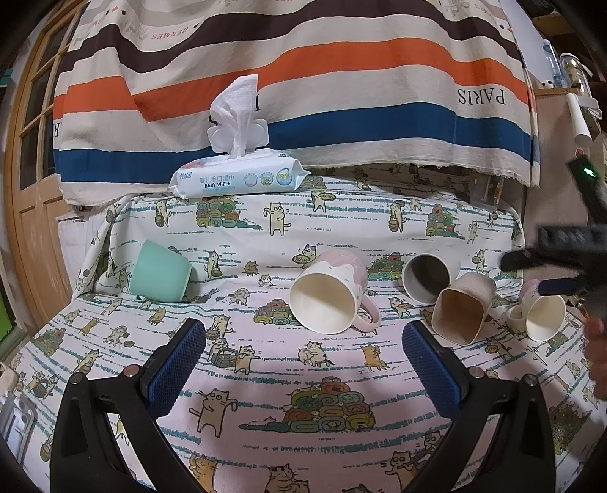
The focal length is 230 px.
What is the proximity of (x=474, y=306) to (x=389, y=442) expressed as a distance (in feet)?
0.816

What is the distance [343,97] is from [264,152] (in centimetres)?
17.4

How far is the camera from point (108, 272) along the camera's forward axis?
31.0 cm

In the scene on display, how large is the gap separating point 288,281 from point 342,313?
0.131 metres

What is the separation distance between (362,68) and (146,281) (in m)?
0.500

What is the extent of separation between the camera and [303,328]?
0.279m

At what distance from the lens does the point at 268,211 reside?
1.145 feet

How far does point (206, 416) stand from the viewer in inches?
5.86

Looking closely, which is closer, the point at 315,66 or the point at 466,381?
the point at 466,381

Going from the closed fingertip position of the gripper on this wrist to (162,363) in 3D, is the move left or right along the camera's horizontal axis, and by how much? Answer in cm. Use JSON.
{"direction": "left", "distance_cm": 5.0}

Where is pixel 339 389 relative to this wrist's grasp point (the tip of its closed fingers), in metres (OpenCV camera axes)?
(0.035, 0.091, 0.058)

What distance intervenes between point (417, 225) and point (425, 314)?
6.09 inches

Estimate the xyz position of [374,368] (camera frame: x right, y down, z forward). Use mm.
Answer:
(75, 119, 213)

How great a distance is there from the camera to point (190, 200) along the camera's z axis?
0.338 meters

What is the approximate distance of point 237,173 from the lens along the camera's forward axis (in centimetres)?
31.9

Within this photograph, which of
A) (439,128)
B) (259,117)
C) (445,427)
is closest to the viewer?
(445,427)

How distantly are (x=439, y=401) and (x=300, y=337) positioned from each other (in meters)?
0.212

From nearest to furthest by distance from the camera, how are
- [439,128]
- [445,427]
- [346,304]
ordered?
[445,427]
[346,304]
[439,128]

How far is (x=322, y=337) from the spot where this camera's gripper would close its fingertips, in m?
0.150

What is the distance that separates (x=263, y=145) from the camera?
1.265ft

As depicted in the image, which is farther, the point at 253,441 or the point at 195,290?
the point at 195,290

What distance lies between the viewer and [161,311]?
29.1 centimetres

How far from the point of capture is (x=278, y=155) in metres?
0.334

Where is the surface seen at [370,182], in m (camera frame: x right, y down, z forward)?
(0.140, -0.146, 0.454)

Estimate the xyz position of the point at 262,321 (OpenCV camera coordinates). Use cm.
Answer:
(-5.1, 8.7, 28.9)

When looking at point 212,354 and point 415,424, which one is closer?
point 415,424

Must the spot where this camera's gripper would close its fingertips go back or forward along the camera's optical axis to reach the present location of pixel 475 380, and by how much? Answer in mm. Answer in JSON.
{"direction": "back", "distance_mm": 77}
